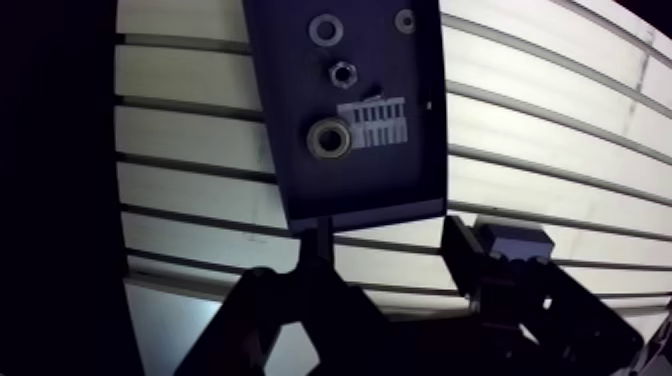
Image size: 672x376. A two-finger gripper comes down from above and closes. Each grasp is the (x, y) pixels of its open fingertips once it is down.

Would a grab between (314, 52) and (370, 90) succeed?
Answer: Yes

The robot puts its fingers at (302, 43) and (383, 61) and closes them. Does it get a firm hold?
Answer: No

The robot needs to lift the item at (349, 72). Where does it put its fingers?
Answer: [[314, 75], [368, 71]]

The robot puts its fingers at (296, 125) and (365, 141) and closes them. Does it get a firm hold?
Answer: Yes

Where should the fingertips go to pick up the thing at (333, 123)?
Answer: [[293, 142], [365, 129]]

